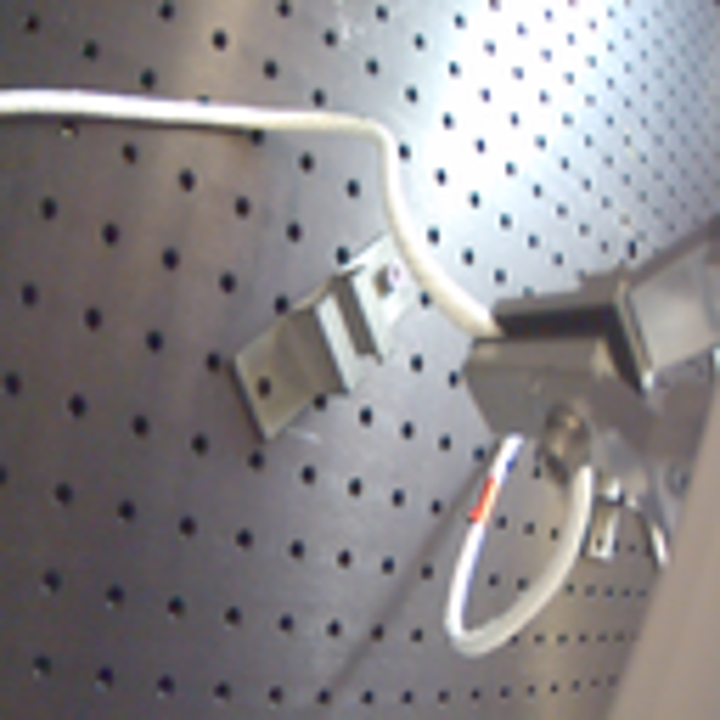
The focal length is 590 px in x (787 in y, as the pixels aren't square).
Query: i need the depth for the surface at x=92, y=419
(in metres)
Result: ~0.201 metres.
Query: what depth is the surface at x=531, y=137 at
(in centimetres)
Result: ~34.5 centimetres.
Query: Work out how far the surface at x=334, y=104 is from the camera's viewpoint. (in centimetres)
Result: ~26.4 centimetres.
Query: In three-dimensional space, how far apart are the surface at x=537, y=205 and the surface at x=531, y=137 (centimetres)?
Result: ~3.2 centimetres.
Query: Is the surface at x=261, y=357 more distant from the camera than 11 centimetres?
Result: Yes.
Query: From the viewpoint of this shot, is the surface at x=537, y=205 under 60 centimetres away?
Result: Yes.
